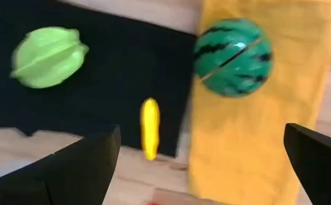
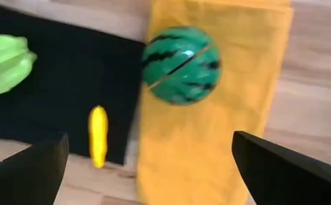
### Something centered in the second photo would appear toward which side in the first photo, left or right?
right

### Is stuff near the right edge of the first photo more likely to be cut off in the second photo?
no

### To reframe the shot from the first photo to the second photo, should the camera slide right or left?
right

